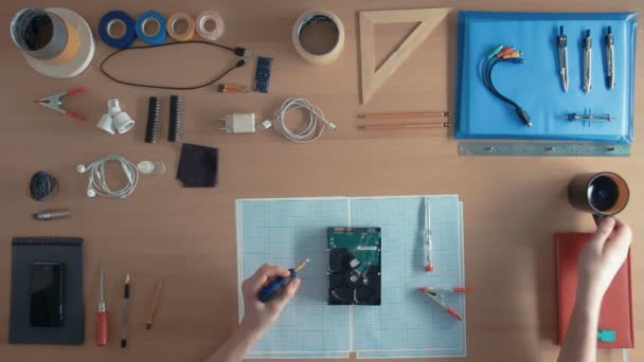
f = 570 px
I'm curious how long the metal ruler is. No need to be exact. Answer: Around 313 mm, longest side.
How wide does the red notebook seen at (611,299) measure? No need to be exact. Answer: 155 mm, roughly.
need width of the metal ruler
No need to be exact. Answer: 23 mm wide.
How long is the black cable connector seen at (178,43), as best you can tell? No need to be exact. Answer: It's about 279 mm long.
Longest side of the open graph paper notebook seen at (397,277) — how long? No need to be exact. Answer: It's about 424 mm long.
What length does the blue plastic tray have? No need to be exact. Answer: It's 321 mm long.
